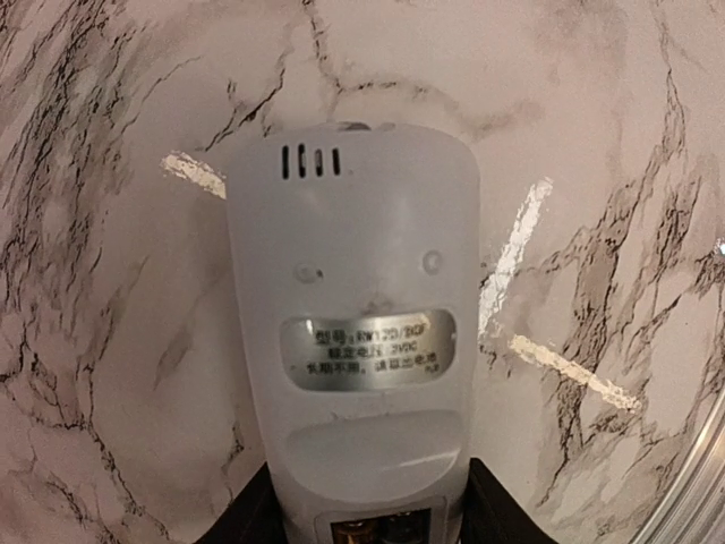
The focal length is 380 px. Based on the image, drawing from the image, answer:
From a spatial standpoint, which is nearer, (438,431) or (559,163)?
(438,431)

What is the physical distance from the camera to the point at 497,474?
0.329ft

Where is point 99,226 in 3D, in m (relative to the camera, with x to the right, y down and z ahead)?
(-0.074, -0.015, 0.086)

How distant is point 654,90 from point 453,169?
0.101 metres

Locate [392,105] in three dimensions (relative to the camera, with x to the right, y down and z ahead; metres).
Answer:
(0.006, -0.044, 0.089)

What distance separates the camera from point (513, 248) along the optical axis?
9.5 cm

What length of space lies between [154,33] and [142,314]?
80 mm

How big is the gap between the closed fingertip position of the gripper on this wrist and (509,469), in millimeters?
42

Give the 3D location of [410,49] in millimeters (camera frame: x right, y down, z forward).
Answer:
(11, -61, 88)

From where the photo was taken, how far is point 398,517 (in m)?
0.066

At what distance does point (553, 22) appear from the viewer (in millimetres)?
90

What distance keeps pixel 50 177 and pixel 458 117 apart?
0.386 feet

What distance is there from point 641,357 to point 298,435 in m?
0.108

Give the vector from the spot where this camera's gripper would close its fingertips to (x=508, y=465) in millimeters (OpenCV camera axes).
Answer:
(40, 2, 7)

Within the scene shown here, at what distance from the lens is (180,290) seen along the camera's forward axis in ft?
0.292

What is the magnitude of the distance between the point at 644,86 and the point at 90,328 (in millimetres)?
188

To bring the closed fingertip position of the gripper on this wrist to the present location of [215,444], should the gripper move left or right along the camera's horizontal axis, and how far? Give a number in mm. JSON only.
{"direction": "left", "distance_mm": 43}

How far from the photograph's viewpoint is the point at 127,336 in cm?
8.9

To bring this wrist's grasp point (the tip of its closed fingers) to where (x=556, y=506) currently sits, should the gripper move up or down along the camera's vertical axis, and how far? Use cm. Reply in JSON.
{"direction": "down", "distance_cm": 2.3}

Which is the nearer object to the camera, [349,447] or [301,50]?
[349,447]

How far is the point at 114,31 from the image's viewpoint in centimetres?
8.0

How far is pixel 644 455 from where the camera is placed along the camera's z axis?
4.15 inches

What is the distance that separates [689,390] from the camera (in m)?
0.105

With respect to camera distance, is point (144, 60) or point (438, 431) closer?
point (438, 431)

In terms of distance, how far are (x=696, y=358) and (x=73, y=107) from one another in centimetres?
22.4
